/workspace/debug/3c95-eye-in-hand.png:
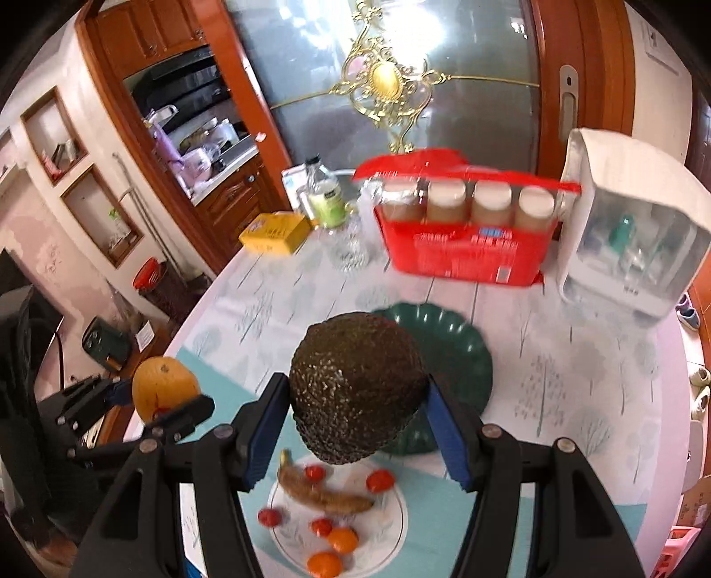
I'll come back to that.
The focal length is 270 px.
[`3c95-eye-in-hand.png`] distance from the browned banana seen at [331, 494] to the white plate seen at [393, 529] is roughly 10cm
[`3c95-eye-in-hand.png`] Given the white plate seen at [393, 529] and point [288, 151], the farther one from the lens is point [288, 151].
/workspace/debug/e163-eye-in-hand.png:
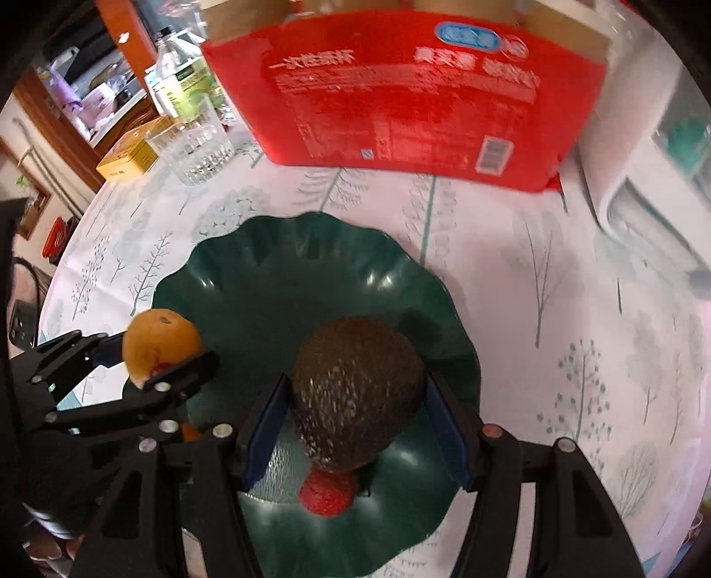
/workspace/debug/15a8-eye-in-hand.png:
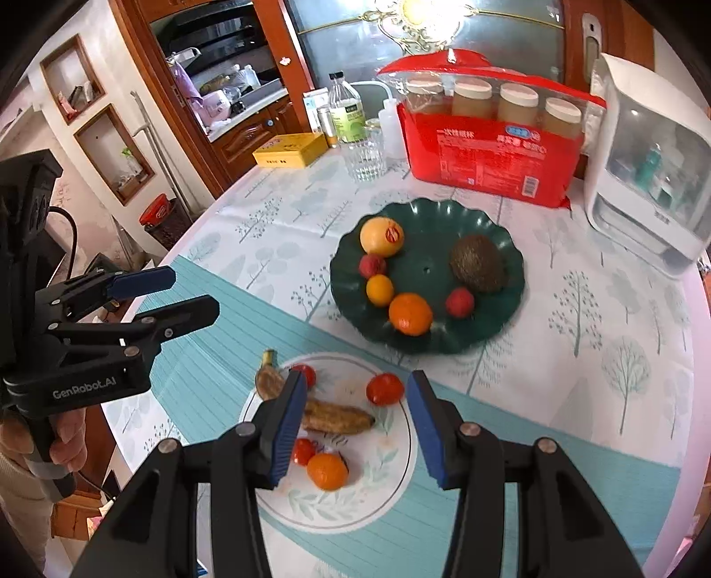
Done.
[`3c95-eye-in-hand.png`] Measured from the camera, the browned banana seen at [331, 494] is 29cm away.
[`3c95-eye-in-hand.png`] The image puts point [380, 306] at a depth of 49cm.
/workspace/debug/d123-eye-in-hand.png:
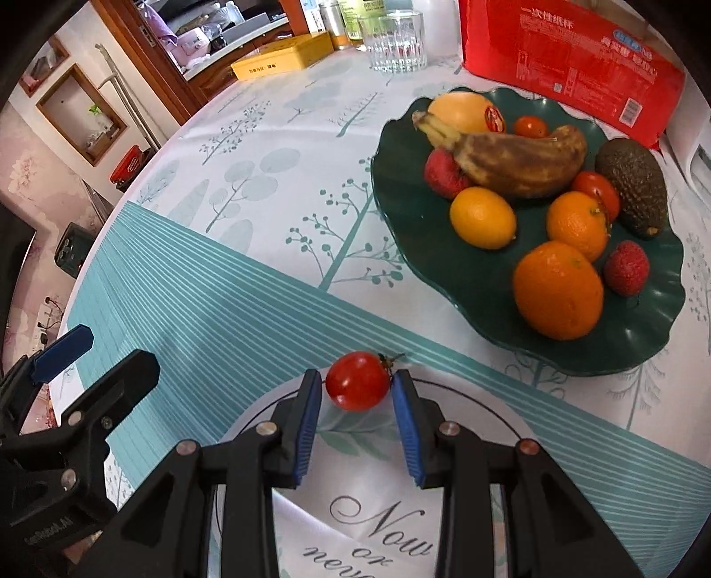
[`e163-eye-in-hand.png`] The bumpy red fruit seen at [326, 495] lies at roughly 11cm from the camera.
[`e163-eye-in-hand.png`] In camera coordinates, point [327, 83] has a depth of 13cm.
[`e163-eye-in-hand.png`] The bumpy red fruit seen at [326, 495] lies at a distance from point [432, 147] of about 23cm.
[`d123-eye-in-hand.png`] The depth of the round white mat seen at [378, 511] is 11cm.
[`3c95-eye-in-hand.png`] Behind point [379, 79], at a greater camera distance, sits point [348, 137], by 14cm.
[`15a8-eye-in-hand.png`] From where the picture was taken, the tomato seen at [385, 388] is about 25cm away.
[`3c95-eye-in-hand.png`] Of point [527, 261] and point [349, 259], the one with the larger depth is point [349, 259].
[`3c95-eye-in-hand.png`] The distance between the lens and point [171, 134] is 125cm.
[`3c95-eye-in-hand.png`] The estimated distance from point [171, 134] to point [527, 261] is 208cm.
